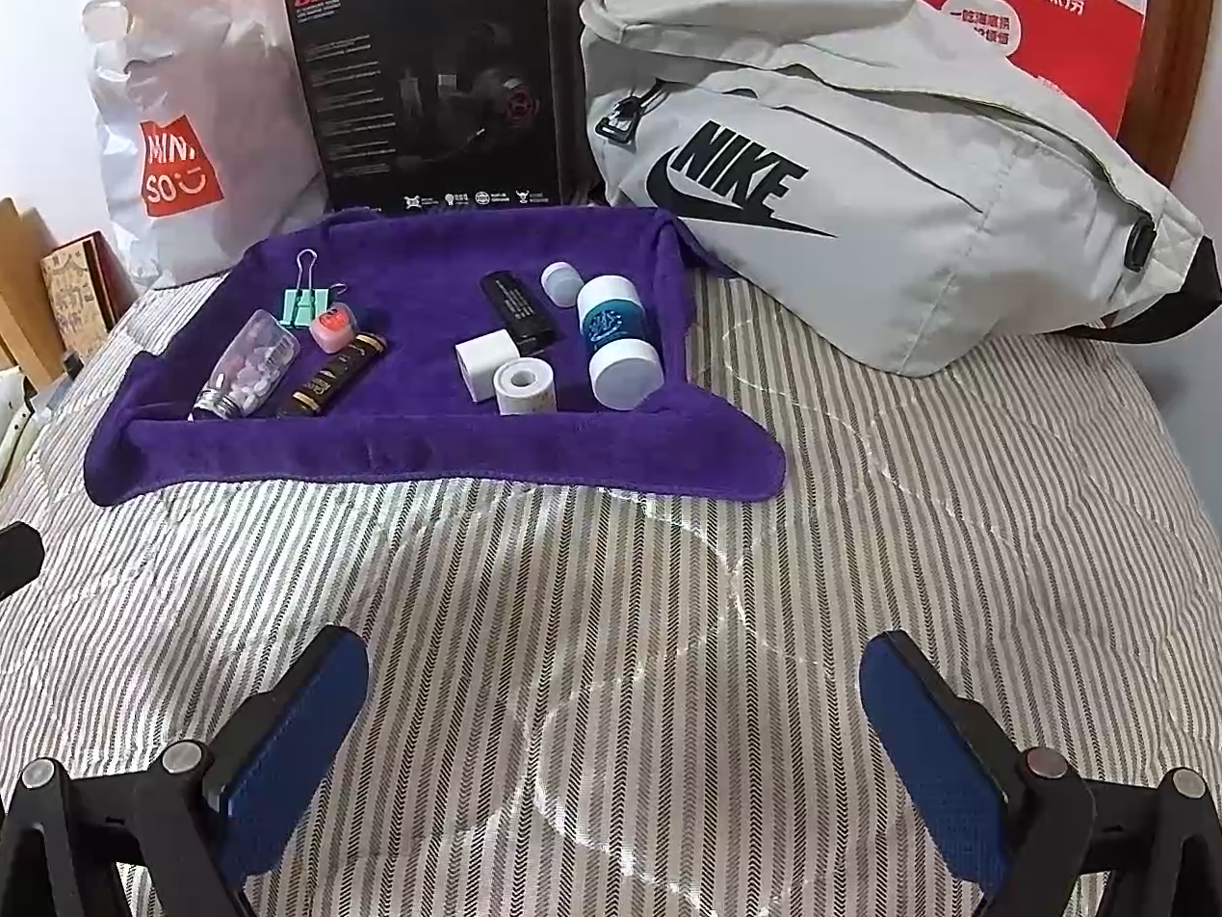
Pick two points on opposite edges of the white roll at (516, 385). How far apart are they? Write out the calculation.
True size ≈ 2.8 cm
Opposite edges: (494, 387), (553, 384)
Size in pixels = √((553 − 494)² + (387 − 384)²) = 59 px
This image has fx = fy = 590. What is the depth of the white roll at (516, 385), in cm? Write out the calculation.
Distance = focal length × true size ÷ size in pixels = 590 × 2.8 ÷ 59 = 28.0 cm
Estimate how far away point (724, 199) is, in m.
0.332
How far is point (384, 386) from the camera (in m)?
0.320
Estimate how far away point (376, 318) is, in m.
0.363
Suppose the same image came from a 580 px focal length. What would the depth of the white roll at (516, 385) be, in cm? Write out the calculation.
Distance = focal length × true size ÷ size in pixels = 580 × 2.8 ÷ 59 = 27.5 cm
